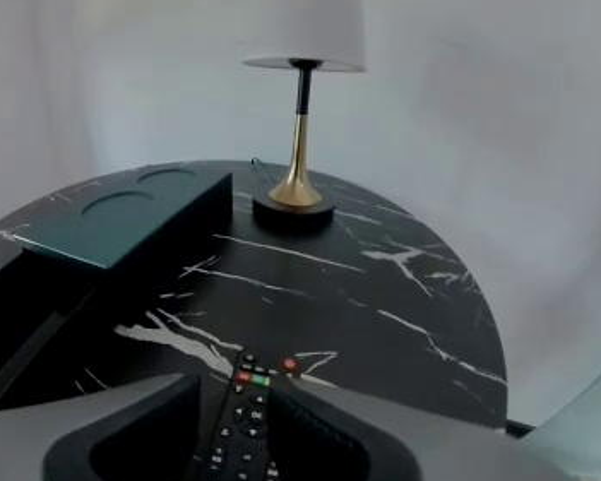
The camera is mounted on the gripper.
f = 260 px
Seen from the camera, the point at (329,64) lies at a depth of 27.5 cm.
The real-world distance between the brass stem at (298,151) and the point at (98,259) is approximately 28.9 cm.
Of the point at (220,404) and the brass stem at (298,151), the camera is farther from the brass stem at (298,151).
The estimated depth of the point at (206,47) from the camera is 53.7 cm.
